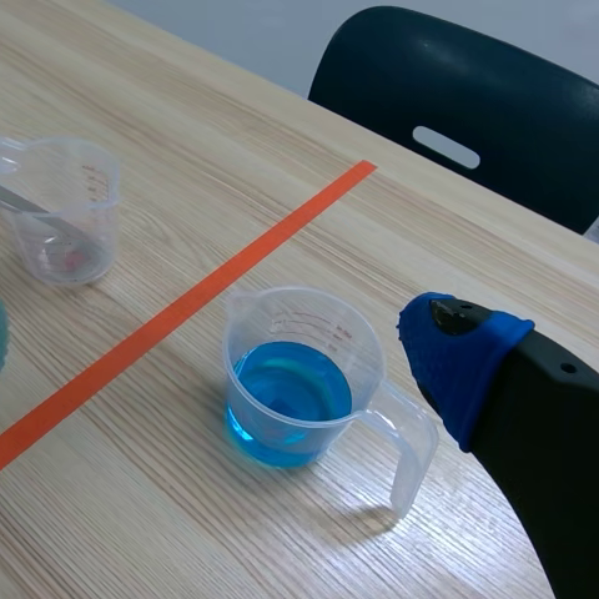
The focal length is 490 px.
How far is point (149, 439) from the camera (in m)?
0.323
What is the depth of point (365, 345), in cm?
30.2
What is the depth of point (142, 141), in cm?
53.9
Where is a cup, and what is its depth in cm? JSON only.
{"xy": [305, 361], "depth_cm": 33.6}
